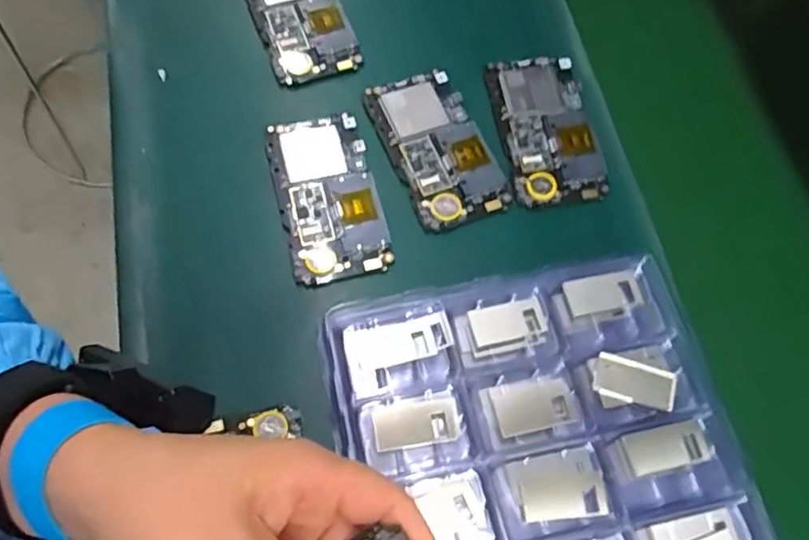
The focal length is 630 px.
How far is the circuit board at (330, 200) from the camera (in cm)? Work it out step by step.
Edges: (311, 120), (347, 278)
True size: about 11.1 cm
Size in the image = sqrt((347 - 311)^2 + (278 - 120)^2) = 162 px
Depth = focal length * true size / size in the image = 630 * 11.1 / 162 = 43.2 cm
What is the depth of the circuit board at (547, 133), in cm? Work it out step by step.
Edges: (526, 59), (567, 202)
True size: about 10.8 cm
Size in the image = sqrt((567 - 526)^2 + (202 - 59)^2) = 149 px
Depth = focal length * true size / size in the image = 630 * 10.8 / 149 = 45.7 cm
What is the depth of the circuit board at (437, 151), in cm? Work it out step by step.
Edges: (402, 80), (471, 219)
True size: about 11.0 cm
Size in the image = sqrt((471 - 402)^2 + (219 - 80)^2) = 155 px
Depth = focal length * true size / size in the image = 630 * 11.0 / 155 = 44.7 cm
